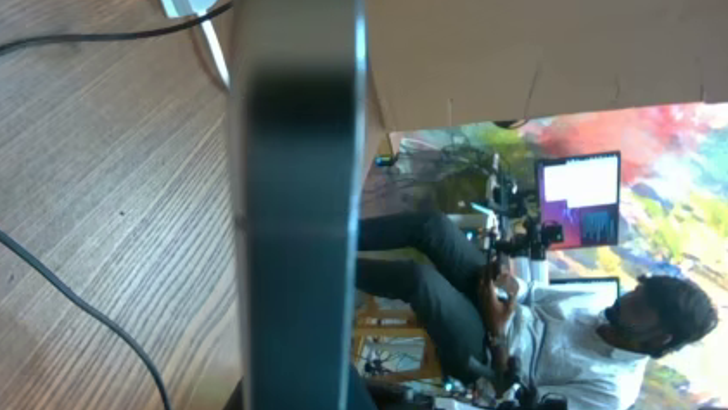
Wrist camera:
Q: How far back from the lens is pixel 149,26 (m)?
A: 0.382 meters or so.
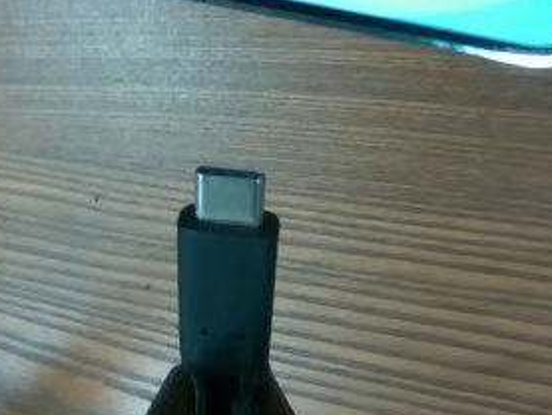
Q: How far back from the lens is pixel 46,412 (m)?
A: 0.364 meters or so.
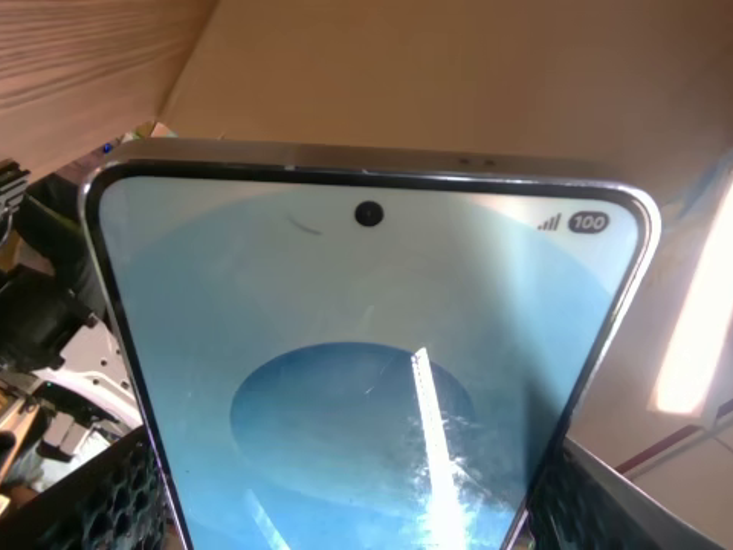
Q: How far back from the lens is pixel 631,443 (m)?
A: 2.644 meters or so.
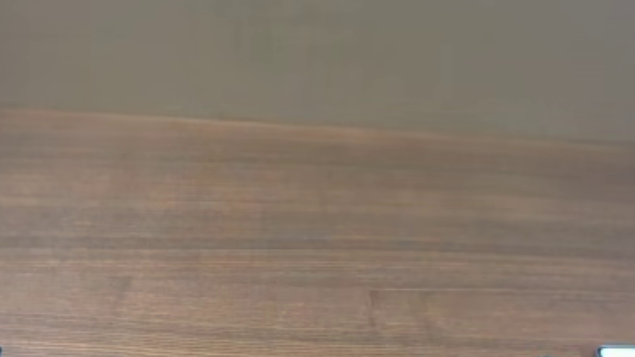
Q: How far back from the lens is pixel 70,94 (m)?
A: 0.600 meters or so.
